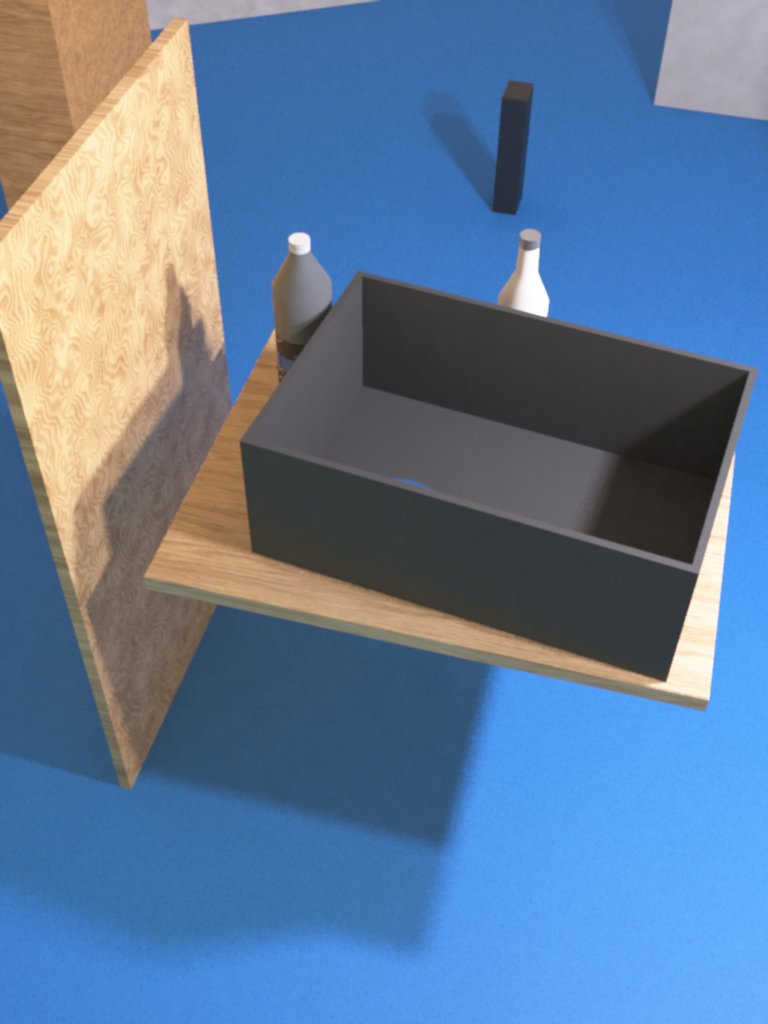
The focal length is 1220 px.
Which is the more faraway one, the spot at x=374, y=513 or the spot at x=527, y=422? spot at x=527, y=422
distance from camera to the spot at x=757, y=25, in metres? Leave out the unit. 3.58
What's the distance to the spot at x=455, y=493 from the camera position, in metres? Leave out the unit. 1.82
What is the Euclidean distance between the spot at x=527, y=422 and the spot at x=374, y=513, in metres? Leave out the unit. 0.43
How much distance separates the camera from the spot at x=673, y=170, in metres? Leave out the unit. 3.58
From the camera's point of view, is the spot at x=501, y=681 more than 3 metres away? no
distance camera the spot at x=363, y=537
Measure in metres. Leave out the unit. 1.62
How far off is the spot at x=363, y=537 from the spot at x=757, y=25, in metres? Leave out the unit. 2.69
